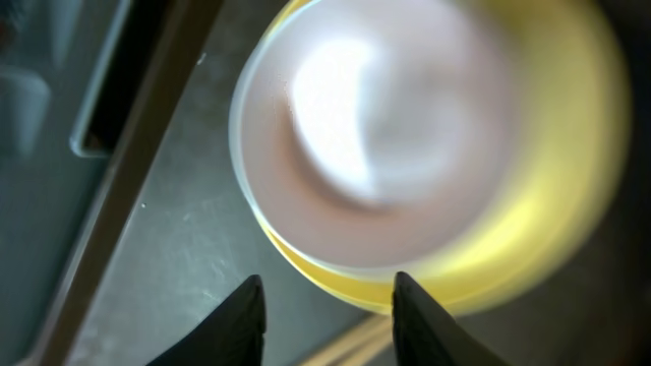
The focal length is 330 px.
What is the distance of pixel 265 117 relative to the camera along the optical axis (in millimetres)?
183

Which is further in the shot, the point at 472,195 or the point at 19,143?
the point at 472,195

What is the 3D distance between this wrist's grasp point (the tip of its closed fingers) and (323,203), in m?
0.103

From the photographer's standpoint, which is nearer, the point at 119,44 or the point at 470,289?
the point at 119,44

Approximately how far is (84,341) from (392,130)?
23.7 centimetres

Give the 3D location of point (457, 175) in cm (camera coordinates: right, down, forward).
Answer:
(7.8, -0.4, 19.0)

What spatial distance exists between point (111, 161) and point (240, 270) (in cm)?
9.8

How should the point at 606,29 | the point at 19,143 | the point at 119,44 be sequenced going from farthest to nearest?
the point at 606,29
the point at 119,44
the point at 19,143

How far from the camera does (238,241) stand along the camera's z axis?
20.0 cm

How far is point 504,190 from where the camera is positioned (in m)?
0.190

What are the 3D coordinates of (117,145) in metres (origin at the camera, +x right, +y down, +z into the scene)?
(-0.115, -0.020, 0.183)

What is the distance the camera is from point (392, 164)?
18.9cm

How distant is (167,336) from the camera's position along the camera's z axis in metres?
0.213

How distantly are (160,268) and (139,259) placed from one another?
0.53 inches

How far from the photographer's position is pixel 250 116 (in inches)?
7.09

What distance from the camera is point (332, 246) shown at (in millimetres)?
199

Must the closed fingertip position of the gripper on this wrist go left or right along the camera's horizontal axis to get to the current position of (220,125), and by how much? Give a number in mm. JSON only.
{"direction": "left", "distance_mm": 58}

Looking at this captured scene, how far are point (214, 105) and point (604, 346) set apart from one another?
11.35 inches

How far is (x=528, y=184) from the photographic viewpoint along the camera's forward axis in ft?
0.608

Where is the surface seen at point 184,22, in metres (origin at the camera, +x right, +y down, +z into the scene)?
(-0.073, -0.084, 0.173)

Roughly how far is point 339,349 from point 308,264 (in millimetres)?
67

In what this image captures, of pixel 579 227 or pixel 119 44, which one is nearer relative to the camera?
pixel 119 44

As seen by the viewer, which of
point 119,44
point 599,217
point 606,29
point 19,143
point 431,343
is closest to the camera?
point 431,343

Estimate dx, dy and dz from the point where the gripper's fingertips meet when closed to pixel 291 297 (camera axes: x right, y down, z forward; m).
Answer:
(-0.019, 0.038, 0.113)

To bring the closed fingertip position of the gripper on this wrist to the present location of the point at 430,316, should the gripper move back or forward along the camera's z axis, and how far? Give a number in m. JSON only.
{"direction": "back", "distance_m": 0.027}

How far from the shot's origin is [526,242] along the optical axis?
7.21 inches

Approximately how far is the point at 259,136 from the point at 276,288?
0.095m
